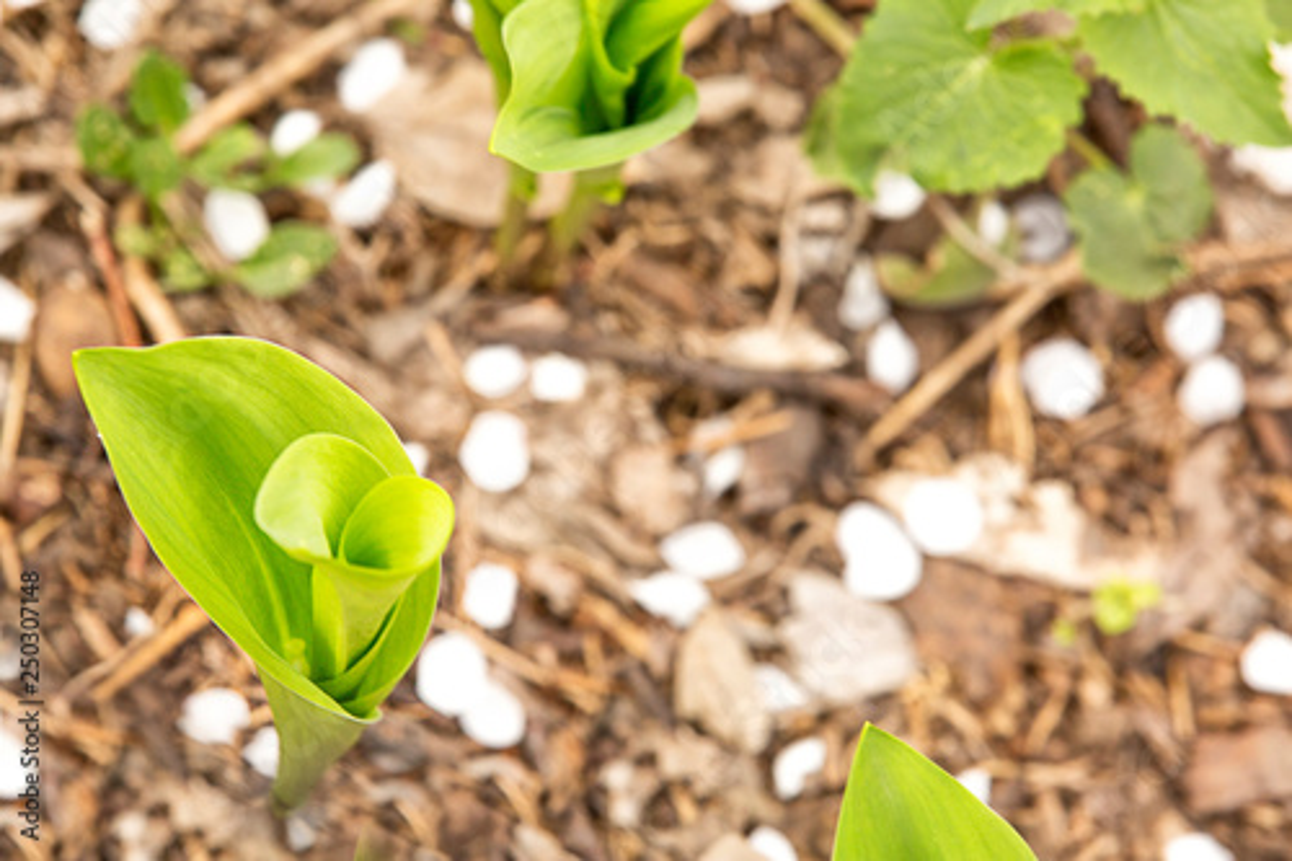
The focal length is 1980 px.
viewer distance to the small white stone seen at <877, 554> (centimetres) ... 47.7
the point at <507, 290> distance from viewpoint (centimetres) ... 48.1
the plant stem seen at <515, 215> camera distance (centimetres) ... 45.9
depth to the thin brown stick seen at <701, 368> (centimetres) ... 48.1
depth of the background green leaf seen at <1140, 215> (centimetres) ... 48.1
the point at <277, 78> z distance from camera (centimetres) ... 47.9
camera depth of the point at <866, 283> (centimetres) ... 50.1
